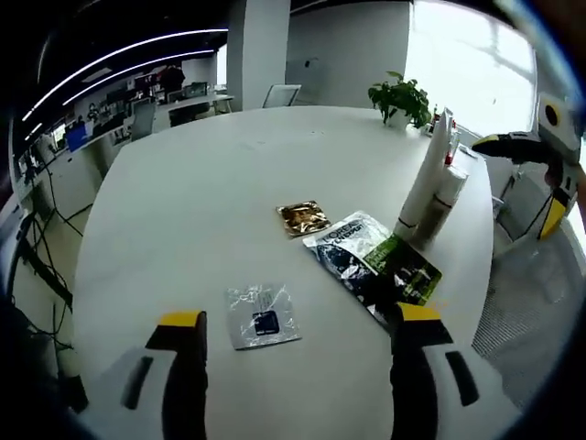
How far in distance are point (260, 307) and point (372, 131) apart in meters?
0.800

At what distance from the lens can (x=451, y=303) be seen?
0.165 meters

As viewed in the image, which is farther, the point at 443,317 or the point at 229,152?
the point at 229,152

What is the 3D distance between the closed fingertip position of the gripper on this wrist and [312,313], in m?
0.061

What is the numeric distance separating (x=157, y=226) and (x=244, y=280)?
17.0 centimetres

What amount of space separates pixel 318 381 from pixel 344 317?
68 millimetres

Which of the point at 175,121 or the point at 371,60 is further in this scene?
the point at 175,121

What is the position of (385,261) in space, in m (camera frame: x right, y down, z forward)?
(0.108, 0.052, 0.214)

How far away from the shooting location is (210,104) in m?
2.562

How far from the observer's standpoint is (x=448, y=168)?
0.170 meters

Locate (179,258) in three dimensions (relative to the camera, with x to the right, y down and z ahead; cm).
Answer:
(-14.4, 4.7, 20.1)

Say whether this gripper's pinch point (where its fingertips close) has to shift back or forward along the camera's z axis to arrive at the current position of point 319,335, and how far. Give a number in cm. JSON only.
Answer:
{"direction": "forward", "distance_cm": 2.6}

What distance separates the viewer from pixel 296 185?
1.099 ft

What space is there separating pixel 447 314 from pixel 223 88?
5.488m

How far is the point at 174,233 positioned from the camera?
229mm

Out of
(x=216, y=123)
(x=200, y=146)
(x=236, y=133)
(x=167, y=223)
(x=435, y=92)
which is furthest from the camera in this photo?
(x=435, y=92)

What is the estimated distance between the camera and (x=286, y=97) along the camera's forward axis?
1191mm

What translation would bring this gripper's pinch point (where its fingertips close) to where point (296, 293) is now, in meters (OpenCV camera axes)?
(0.001, 0.024, 0.059)

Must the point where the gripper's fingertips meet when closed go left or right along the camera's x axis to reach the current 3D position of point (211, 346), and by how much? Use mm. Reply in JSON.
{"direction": "left", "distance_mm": 73}

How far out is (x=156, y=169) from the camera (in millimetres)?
377

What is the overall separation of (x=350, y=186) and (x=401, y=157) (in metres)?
0.312

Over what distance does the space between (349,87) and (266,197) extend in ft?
9.329

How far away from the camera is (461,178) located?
0.160m

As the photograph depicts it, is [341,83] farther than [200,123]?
Yes

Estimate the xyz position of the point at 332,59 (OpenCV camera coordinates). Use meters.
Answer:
(0.546, -2.456, 2.179)

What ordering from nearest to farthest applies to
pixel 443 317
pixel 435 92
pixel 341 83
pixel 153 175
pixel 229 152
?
pixel 443 317 < pixel 153 175 < pixel 229 152 < pixel 435 92 < pixel 341 83

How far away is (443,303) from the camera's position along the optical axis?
0.167 meters
